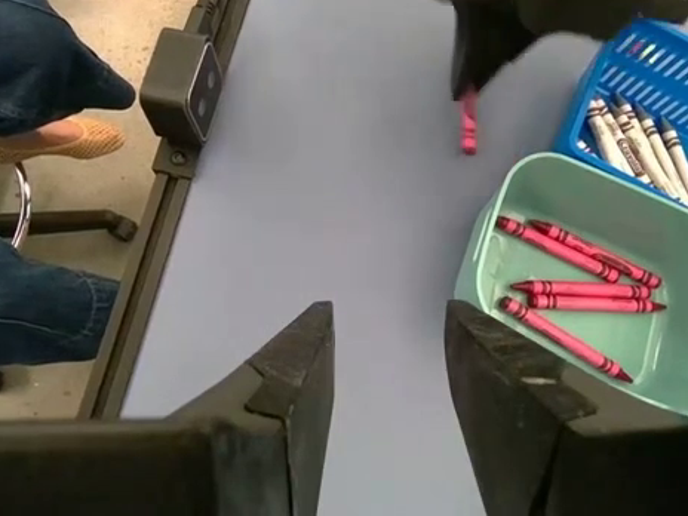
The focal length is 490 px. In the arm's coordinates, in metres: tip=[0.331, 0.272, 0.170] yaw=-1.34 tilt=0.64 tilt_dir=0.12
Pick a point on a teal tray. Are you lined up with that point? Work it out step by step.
Teal tray: at (685, 264)
Going straight down, the gripper lands at: (340, 365)
Gap right in the picture ≈ 0.209 m
Gap up in the picture ≈ 0.060 m
Picture right, in the arm's axes = (cos(yaw), sin(yaw)) = (cos(-1.34), sin(-1.34)) = (0.229, -0.973)
Picture up, in the arm's axes = (-sin(yaw), cos(yaw)) = (0.973, 0.229)
Move = gap right × picture right + gap up × picture up = 0.209 × (0.229, -0.973) + 0.060 × (0.973, 0.229) = (0.106, -0.190) m
Target = tip + move = (0.331, 0.272) + (0.106, -0.190) = (0.437, 0.082) m
Length of the move = √(0.106² + (-0.190)²) = 0.218 m
Lined up (within 0.02 m)? 0.218 ≥ 0.02, so no
